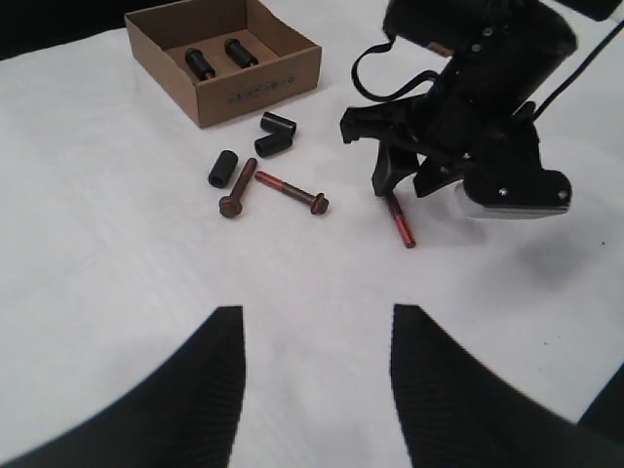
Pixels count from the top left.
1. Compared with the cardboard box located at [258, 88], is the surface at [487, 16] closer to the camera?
yes
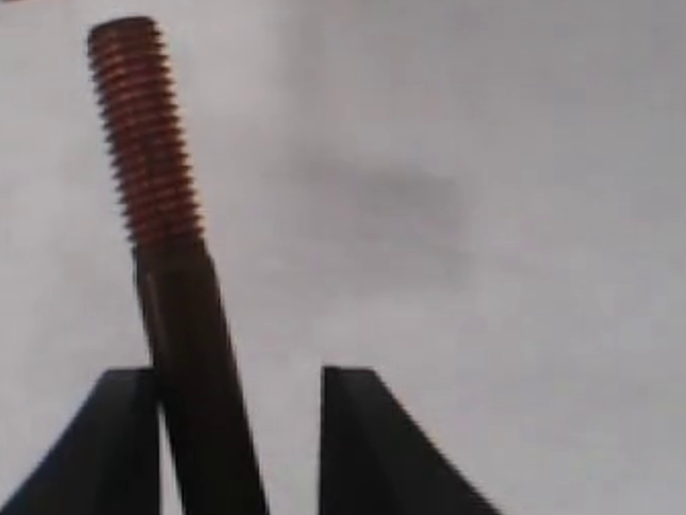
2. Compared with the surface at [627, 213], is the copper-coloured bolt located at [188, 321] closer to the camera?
yes
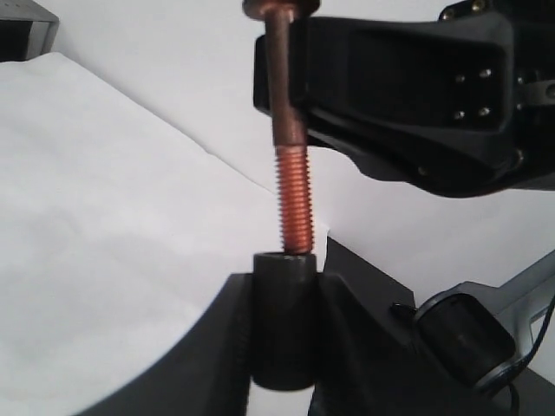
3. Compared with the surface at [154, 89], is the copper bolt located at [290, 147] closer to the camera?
yes
